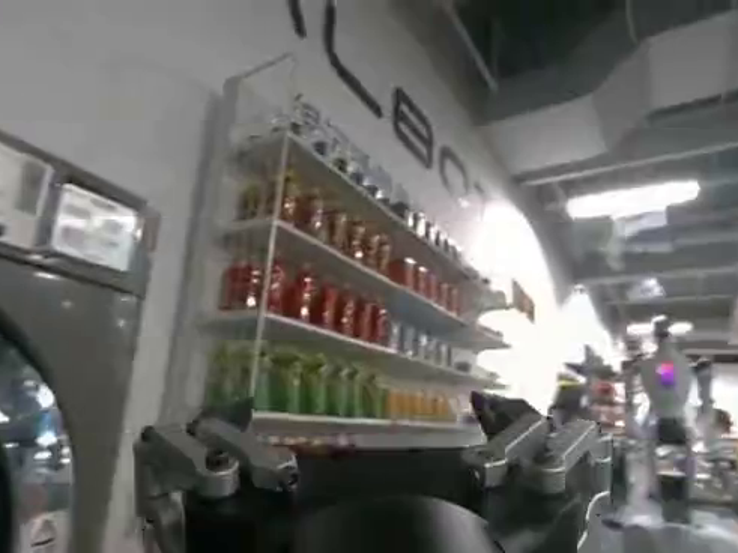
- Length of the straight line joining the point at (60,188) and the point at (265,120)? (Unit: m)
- approximately 1.63 m
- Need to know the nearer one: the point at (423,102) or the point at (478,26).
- the point at (423,102)
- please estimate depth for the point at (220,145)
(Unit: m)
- approximately 1.94 m
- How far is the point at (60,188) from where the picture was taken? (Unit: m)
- approximately 0.60 m
